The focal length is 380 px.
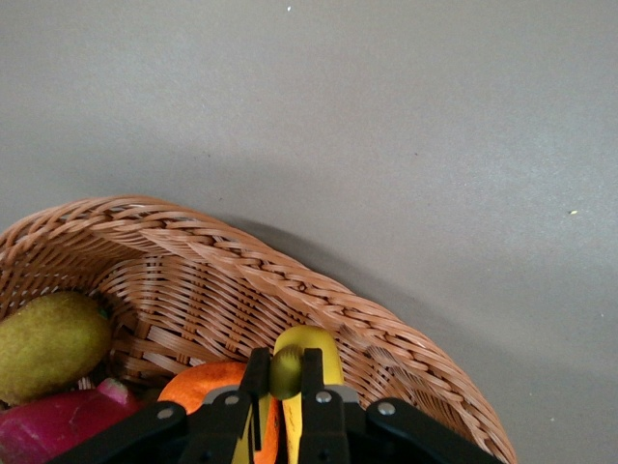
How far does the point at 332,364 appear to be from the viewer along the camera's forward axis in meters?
0.175

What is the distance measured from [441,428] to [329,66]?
0.673 feet

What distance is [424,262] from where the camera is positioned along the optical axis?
0.240m

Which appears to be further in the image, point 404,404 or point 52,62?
point 52,62

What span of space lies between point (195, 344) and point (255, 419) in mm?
143

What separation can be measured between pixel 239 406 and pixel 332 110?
181 millimetres

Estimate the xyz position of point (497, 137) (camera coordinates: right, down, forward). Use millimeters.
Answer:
(112, -58, 224)

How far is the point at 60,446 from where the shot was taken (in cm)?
18.1

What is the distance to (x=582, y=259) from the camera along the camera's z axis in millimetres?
227

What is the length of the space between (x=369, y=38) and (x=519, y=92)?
95 millimetres

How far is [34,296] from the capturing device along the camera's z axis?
0.230 metres

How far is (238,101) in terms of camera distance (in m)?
0.241

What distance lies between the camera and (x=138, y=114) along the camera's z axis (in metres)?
0.250

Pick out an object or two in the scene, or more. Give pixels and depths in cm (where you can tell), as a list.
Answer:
- orange fruit (197, 382): 21.2 cm
- basket (319, 289): 18.4 cm
- yellow banana (329, 360)

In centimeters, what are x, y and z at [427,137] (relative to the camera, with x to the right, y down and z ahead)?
(7.1, -5.9, 22.9)

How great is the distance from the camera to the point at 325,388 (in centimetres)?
12.9

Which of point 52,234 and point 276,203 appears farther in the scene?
point 276,203

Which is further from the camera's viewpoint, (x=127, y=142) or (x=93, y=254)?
(x=127, y=142)
